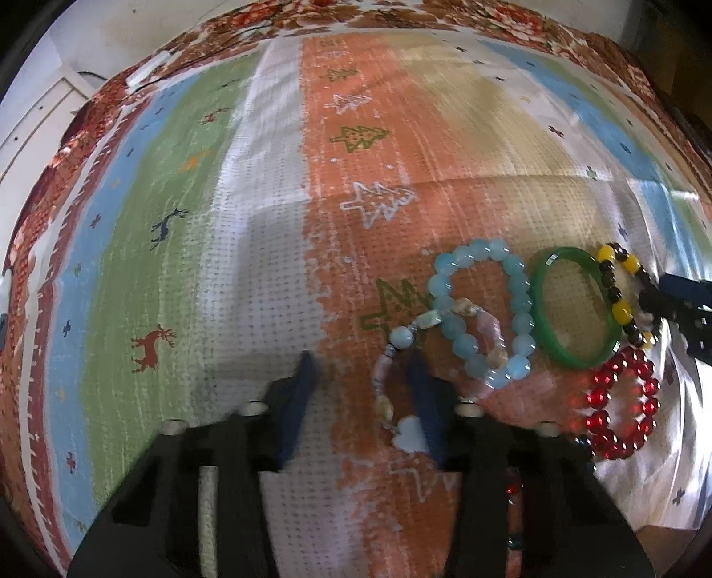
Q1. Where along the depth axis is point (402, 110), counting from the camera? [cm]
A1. ~18.6 centimetres

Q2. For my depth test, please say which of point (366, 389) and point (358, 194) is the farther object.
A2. point (358, 194)

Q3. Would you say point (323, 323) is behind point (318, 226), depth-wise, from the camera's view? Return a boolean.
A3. false

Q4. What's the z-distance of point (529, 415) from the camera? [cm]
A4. ~9.9 centimetres

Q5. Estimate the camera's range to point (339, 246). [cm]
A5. ~13.6 centimetres

